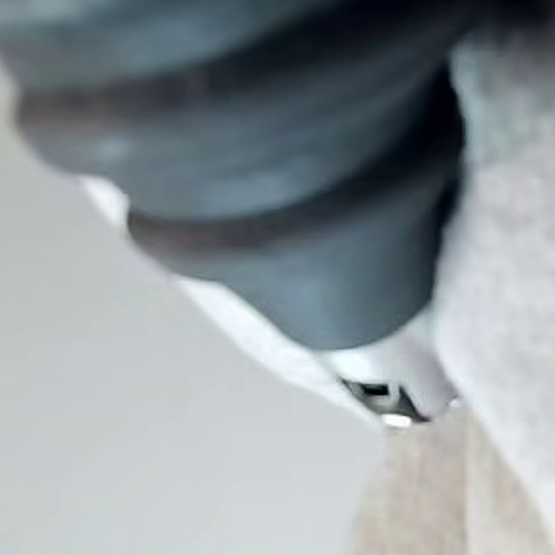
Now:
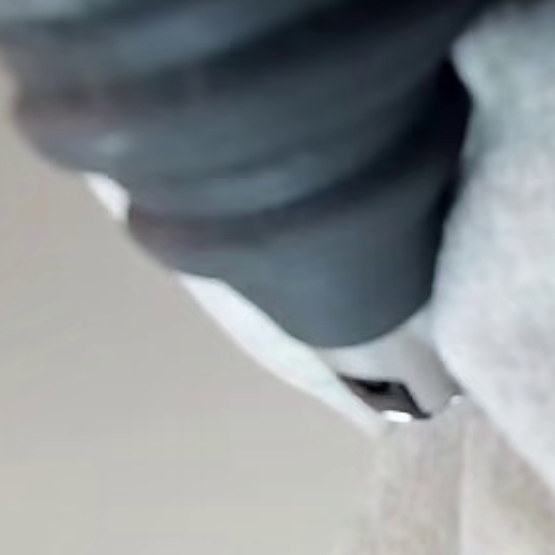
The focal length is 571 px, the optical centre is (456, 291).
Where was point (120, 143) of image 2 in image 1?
on the gripper
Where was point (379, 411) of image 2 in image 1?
on the gripper
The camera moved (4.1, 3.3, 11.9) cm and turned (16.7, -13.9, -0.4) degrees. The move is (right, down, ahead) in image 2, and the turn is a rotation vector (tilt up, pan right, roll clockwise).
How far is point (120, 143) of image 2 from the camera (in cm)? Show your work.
Same point in image 1: it moves with the camera, so can't triangulate
Estimated depth ≈ 5.4 cm
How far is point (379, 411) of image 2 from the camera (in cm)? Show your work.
Same point in image 1: it moves with the camera, so can't triangulate
Estimated depth ≈ 10.3 cm
